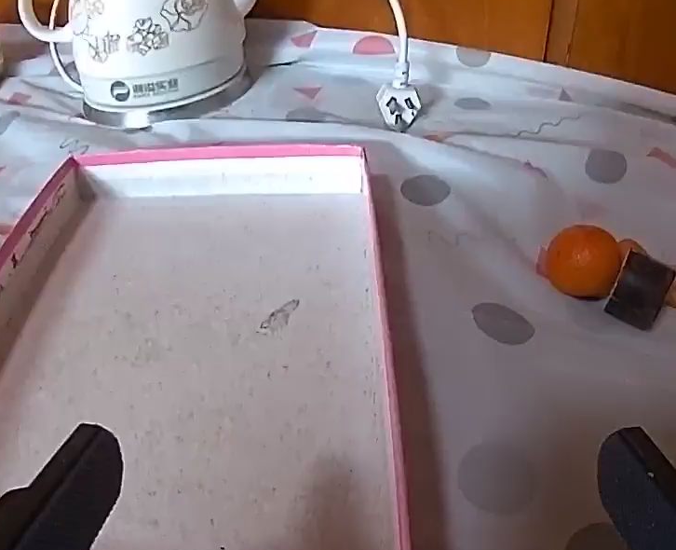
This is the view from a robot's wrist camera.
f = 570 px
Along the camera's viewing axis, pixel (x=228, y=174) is 33.0 cm out.
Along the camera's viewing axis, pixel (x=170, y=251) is 29.6 cm out.
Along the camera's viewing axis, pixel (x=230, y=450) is 20.4 cm out.
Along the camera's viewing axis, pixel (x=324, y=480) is 19.5 cm out.
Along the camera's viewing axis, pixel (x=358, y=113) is 43.6 cm out.
